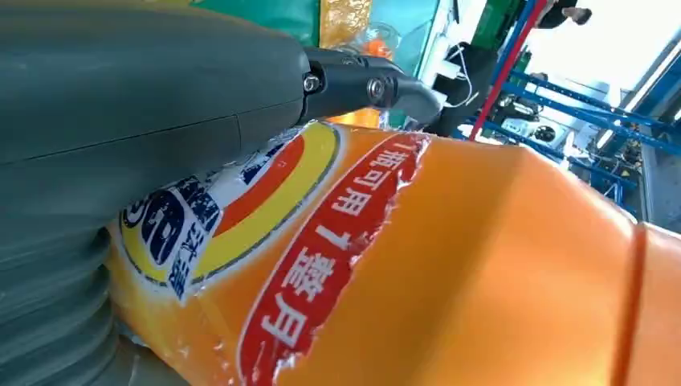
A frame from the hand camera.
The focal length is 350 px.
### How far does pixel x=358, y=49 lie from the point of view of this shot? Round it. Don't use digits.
Nineteen inches.

